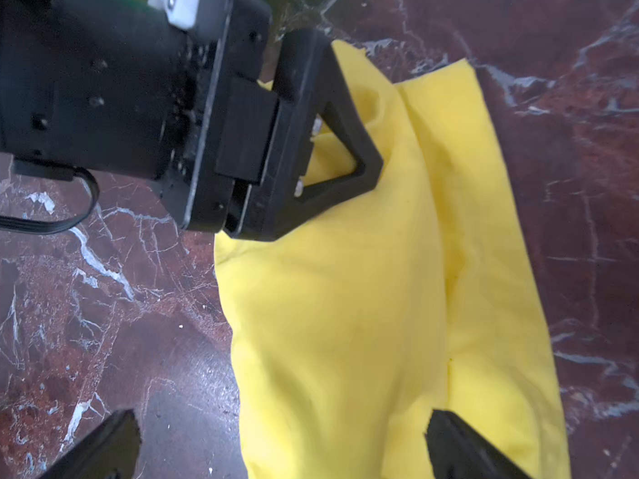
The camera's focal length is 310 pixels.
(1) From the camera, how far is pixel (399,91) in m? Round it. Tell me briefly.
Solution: The depth of pixel (399,91) is 0.20m.
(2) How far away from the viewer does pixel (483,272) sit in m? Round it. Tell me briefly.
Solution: The distance from the camera to pixel (483,272) is 0.17m.
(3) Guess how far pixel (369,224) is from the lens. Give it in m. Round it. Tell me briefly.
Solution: The distance from the camera to pixel (369,224) is 0.14m.
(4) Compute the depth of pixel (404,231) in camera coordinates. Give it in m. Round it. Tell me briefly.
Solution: From where the picture was taken, pixel (404,231) is about 0.14m away.
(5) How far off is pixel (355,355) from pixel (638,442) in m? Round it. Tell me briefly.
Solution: In the real scene, pixel (638,442) and pixel (355,355) are separated by 0.14m, point to point.
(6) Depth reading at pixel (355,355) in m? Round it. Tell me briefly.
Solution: From the viewpoint of this photo, pixel (355,355) is 0.12m away.
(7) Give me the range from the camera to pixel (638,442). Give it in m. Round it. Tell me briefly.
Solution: The range from the camera to pixel (638,442) is 0.16m.
